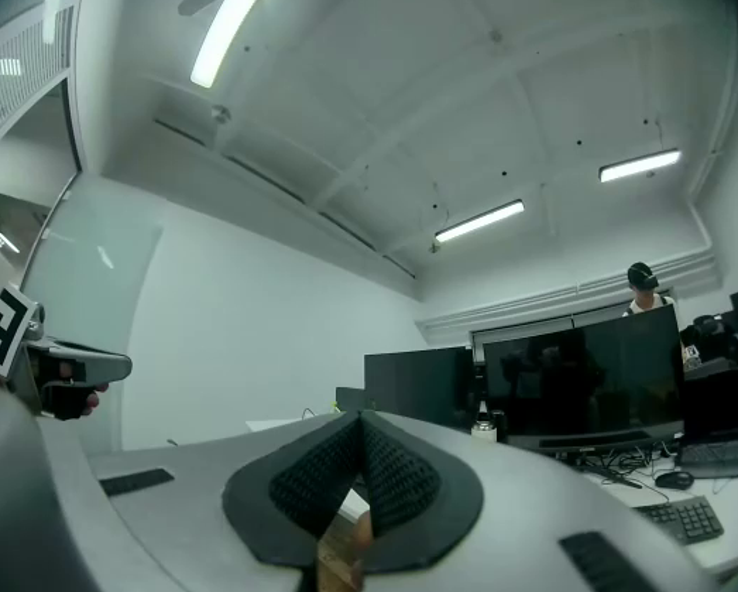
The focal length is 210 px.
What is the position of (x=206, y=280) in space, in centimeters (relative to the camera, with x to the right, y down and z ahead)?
(-148.2, -15.6, 165.9)

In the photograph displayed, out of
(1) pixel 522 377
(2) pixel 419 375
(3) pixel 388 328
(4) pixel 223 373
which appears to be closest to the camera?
(1) pixel 522 377

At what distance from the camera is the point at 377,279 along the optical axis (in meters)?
3.83

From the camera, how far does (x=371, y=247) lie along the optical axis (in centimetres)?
390.2

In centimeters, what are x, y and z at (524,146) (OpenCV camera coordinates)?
(188.9, -182.9, 197.8)

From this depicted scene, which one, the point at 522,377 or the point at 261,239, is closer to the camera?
the point at 522,377

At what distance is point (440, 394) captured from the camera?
771mm

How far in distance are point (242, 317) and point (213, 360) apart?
0.48 metres

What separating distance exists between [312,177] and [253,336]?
87.86 inches

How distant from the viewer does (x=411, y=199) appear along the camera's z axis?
9.993 feet

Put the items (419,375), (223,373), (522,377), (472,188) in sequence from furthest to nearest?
(472,188), (223,373), (419,375), (522,377)

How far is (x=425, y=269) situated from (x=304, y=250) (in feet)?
9.27

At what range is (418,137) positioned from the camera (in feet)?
7.02

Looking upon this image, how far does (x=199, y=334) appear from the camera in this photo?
1506mm

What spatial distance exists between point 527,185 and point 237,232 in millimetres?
3550

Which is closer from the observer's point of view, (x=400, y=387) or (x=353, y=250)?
(x=400, y=387)

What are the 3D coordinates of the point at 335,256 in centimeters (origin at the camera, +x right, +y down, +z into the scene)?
(-52.0, -61.4, 323.8)

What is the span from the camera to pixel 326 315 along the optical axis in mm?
2582

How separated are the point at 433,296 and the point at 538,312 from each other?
200.2 centimetres

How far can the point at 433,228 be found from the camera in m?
3.32

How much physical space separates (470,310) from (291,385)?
300.0 centimetres

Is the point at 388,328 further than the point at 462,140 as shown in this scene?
Yes

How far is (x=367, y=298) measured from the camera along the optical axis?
3215mm
